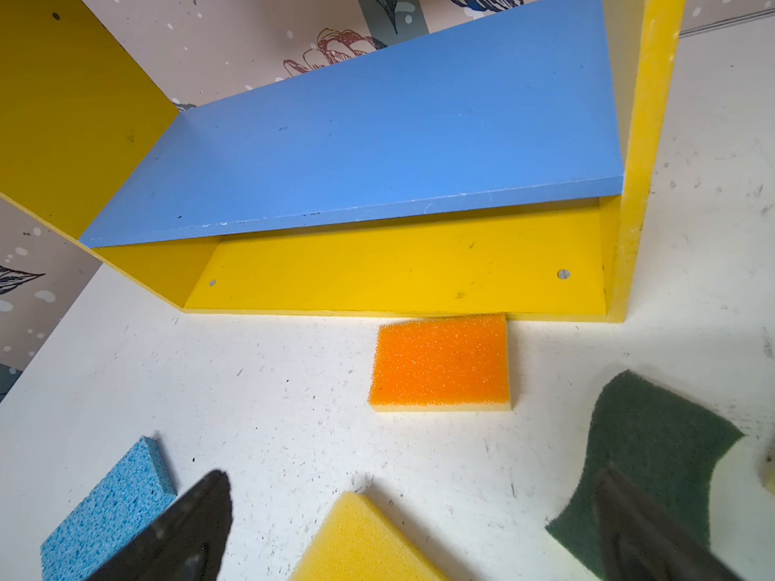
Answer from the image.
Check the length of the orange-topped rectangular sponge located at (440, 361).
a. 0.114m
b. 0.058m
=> a
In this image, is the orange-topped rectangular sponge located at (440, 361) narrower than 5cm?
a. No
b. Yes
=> a
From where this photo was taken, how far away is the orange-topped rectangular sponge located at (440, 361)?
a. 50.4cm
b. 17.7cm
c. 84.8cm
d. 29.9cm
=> d
